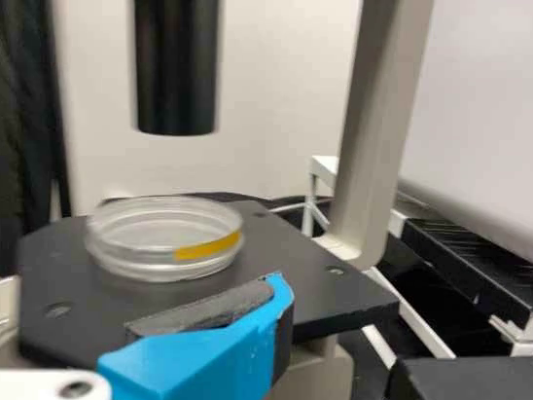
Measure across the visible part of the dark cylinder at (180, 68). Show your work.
Physical size ≈ 4.1 cm
Edge pixels: (135, 68), (217, 68)
Size in the image = 217 − 135 = 82 px
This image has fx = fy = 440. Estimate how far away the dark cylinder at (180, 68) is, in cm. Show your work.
Depth = focal length × physical size ÷ size in the image = 440 × 4.1 ÷ 82 = 22.0 cm
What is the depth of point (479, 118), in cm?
34.3
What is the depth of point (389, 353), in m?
0.453
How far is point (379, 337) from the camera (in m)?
0.474
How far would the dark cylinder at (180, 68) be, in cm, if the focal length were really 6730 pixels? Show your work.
Depth = focal length × physical size ÷ size in the image = 6730 × 4.1 ÷ 82 = 336.5 cm
